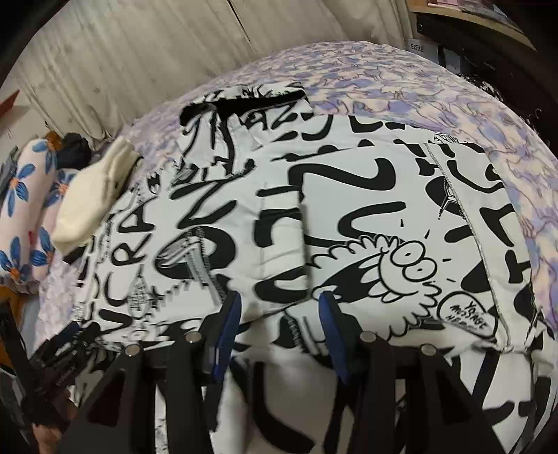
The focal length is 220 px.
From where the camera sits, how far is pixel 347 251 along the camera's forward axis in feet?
0.551

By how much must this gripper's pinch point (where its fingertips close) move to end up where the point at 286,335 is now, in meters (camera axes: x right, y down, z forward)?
(0.003, 0.025, 0.001)

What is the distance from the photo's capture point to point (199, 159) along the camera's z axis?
0.317 m

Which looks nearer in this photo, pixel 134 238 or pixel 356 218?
pixel 356 218

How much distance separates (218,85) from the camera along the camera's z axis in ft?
2.185

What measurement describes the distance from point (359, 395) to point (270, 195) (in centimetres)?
16.2

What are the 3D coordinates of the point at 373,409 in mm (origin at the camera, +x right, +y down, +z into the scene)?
(26, 47, 42)

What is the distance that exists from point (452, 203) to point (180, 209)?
0.290 meters

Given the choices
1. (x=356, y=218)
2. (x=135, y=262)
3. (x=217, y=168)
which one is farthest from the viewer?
(x=217, y=168)

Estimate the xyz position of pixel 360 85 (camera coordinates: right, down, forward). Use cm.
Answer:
(17.0, -32.5, 33.9)

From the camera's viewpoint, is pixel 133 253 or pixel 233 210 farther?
pixel 133 253

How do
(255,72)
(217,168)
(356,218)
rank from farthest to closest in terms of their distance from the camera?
(255,72) → (217,168) → (356,218)

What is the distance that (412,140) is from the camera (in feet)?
0.687

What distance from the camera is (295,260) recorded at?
0.482 ft

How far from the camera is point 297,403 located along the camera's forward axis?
110 mm

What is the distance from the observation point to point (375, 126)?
9.59 inches

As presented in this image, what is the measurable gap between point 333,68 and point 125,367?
657 mm

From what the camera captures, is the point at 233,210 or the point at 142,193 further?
the point at 142,193

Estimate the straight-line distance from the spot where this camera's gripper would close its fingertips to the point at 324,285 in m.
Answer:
0.045

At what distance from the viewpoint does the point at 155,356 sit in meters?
0.065

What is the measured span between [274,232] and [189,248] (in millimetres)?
90

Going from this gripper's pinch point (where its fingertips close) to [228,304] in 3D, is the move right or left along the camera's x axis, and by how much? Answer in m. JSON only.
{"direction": "left", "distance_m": 0.027}

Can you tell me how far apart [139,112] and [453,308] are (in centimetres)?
161.1

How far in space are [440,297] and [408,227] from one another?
2.63 inches

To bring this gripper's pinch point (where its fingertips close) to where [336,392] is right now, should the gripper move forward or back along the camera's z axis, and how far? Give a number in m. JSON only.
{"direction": "back", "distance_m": 0.021}

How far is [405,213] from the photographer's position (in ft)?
0.549

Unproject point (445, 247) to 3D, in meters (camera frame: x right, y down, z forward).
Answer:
(0.134, 0.005, 0.135)
